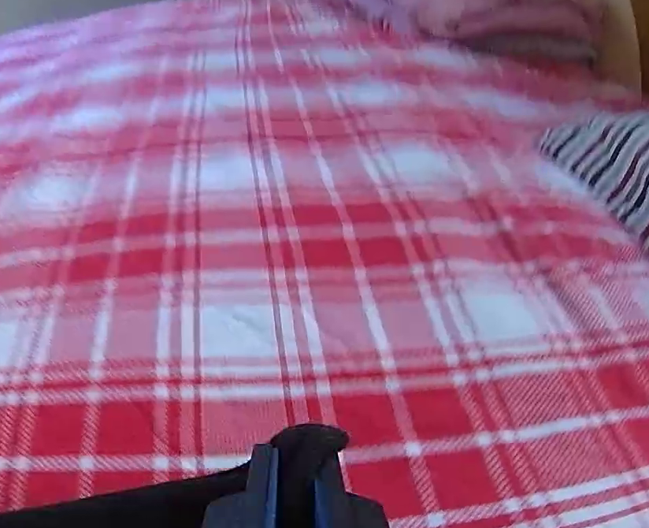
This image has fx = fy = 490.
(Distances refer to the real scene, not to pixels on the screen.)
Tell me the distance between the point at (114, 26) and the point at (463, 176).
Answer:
83.6 centimeters
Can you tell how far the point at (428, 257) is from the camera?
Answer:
33.9 centimeters
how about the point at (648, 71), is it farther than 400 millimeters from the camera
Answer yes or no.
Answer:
yes
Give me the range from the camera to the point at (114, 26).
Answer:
86.9 centimeters
